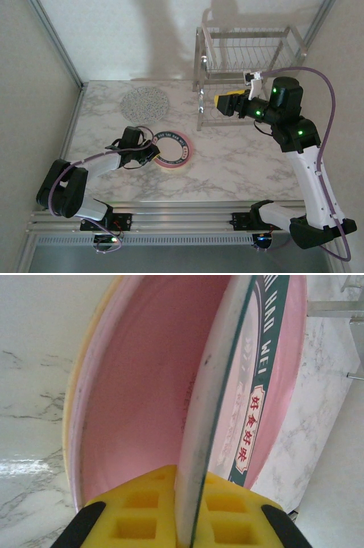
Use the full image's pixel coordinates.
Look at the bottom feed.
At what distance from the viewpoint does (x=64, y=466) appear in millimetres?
107

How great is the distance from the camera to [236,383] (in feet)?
0.55

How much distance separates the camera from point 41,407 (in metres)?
0.09

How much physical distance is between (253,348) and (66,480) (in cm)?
14.7

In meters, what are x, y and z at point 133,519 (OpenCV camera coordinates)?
(-0.012, 0.029, 0.058)

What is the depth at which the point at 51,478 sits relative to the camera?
10.4 centimetres

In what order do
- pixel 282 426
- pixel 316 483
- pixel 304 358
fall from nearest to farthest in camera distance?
pixel 304 358, pixel 282 426, pixel 316 483

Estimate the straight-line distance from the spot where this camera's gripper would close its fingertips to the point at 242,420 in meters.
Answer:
0.11

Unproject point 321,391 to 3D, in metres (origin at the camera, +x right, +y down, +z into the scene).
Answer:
(0.250, -0.034, 0.395)

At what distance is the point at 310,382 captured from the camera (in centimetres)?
33.5

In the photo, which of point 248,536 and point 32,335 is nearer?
point 248,536

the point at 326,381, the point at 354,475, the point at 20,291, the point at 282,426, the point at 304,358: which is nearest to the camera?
the point at 20,291

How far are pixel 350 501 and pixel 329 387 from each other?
383 mm

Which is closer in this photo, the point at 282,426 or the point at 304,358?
the point at 304,358

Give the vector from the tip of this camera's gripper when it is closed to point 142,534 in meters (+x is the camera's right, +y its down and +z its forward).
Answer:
(-0.012, 0.004, -0.035)

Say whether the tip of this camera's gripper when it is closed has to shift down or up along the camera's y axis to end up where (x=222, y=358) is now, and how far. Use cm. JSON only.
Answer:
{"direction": "up", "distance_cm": 4.2}

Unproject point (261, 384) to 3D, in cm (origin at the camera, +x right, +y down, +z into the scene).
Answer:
(6.7, -2.2, 18.6)

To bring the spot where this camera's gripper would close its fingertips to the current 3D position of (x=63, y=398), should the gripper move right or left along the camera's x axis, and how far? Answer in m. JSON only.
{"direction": "left", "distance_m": 0.052}

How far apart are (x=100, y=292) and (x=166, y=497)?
8.5 cm

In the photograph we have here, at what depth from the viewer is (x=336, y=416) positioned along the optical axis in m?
0.59

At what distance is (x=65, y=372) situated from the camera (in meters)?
0.09

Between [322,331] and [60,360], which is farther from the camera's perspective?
[322,331]

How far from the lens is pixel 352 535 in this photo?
0.60 meters

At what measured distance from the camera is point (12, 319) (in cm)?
7.6

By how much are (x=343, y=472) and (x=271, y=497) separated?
14.98 inches

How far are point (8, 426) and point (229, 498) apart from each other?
86 mm

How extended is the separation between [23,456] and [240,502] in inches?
3.46
